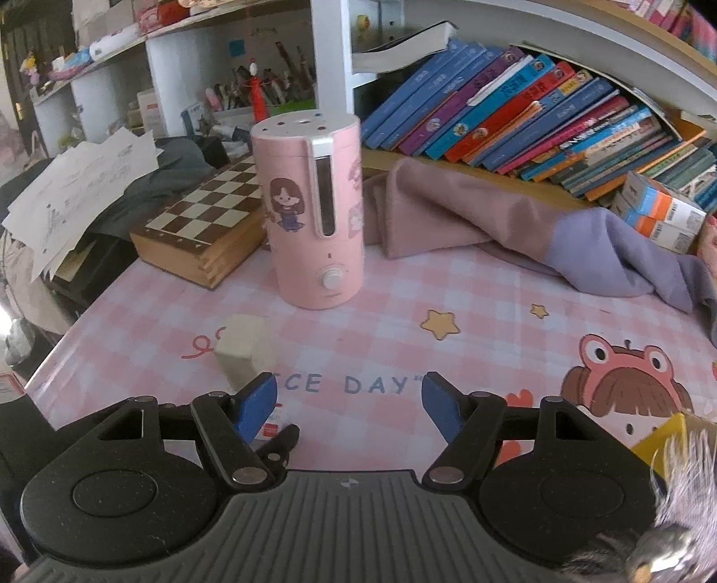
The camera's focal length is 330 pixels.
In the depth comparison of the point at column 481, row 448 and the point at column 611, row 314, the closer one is the point at column 481, row 448.
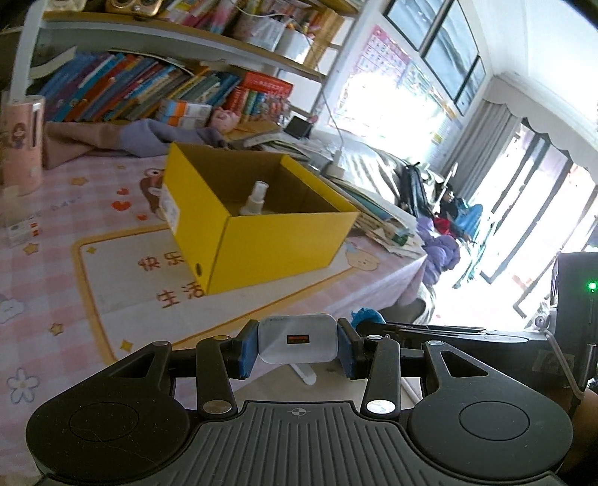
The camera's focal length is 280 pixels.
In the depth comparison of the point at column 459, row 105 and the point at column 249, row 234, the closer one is the point at column 249, row 234.
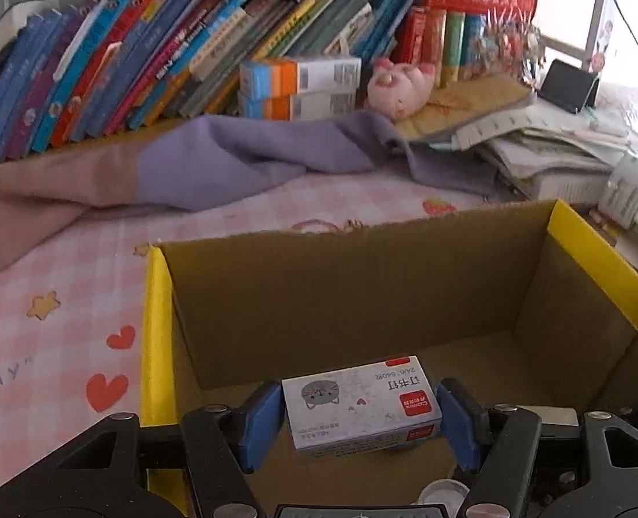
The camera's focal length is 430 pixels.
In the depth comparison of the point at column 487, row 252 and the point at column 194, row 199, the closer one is the point at column 487, row 252.
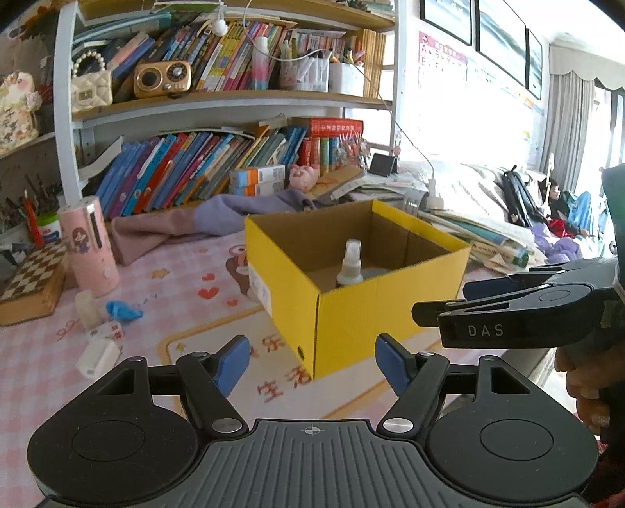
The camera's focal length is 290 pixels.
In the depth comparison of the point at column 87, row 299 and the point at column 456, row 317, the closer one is the point at column 456, row 317.
